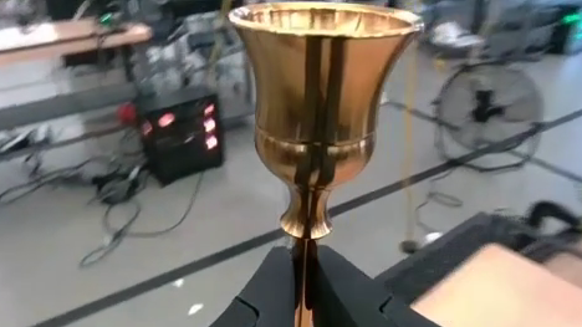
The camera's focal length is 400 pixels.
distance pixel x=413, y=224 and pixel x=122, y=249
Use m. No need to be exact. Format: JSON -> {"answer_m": 1.5}
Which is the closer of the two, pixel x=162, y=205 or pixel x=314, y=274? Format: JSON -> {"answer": "pixel x=314, y=274"}
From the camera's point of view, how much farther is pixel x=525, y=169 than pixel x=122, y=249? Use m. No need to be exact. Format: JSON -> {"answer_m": 0.7}
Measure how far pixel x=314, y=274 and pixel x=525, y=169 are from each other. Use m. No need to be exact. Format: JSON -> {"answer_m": 2.9}
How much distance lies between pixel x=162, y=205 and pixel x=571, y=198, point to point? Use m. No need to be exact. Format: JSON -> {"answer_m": 2.3}
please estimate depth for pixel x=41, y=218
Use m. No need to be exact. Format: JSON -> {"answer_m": 2.2}
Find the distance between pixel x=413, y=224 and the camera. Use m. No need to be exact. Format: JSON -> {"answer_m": 2.2}
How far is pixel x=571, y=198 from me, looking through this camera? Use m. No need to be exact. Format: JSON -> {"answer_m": 2.3}
